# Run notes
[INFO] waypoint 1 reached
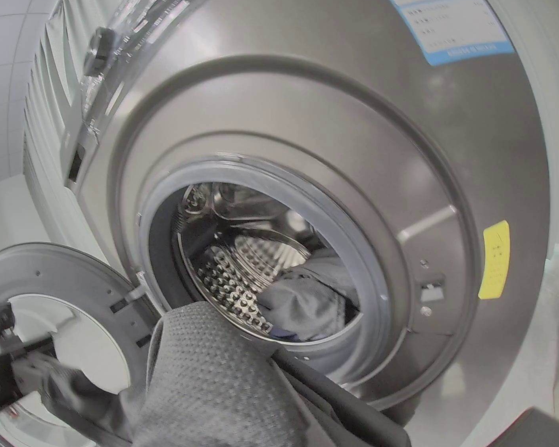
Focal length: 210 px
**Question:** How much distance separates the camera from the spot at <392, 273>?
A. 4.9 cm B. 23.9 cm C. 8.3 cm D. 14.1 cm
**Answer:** D

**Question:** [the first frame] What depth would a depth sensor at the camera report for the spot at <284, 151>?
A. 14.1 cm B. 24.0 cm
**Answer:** A

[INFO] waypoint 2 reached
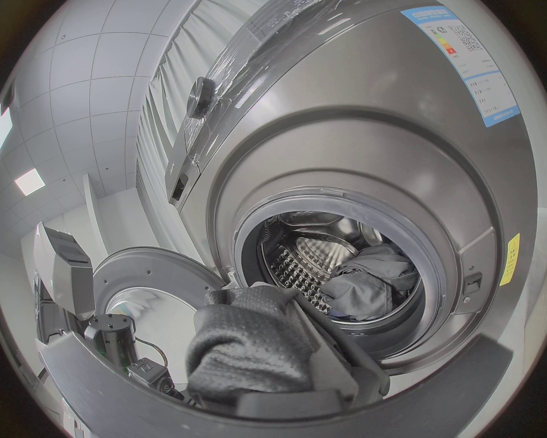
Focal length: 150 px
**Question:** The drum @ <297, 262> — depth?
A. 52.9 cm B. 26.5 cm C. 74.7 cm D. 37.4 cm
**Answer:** A

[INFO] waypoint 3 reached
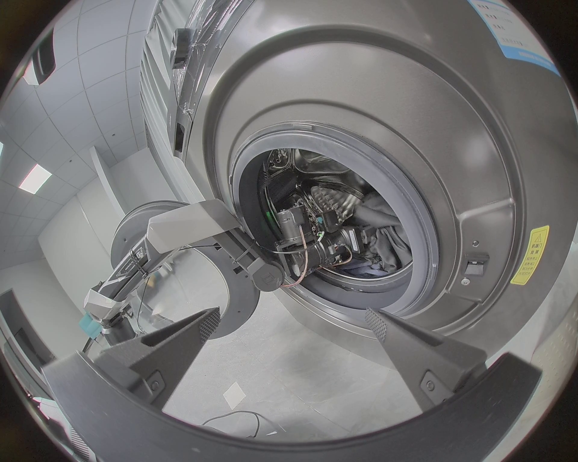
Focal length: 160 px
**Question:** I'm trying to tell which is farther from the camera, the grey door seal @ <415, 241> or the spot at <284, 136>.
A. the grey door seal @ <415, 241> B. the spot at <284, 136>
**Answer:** B

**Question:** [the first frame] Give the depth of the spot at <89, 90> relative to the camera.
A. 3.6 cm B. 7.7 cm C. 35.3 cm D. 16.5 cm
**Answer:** D

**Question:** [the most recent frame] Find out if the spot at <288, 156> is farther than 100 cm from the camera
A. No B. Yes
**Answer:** A

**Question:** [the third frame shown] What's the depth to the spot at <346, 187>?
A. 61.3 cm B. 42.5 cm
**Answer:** B

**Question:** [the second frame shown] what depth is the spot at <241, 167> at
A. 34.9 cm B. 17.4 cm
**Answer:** B

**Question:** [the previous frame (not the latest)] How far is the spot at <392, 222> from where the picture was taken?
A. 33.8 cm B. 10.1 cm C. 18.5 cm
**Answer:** B

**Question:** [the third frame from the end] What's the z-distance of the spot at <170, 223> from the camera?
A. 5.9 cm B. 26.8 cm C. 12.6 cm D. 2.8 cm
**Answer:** B

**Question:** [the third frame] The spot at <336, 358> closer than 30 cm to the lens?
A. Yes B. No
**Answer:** B

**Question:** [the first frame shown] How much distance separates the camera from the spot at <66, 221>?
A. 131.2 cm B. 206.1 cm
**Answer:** A

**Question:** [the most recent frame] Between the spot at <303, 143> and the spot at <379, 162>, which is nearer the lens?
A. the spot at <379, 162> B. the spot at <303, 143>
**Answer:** A

